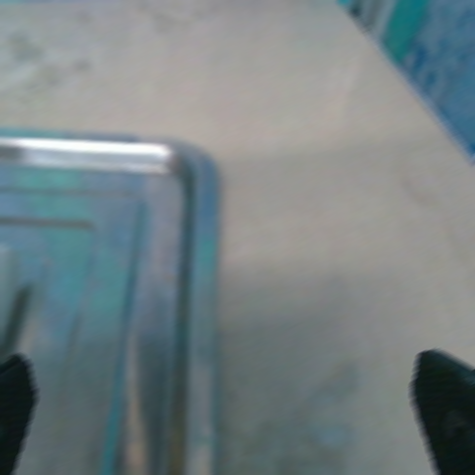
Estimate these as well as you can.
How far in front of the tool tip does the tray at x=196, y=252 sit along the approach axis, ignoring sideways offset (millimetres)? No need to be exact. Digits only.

114

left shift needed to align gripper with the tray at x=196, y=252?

Yes.

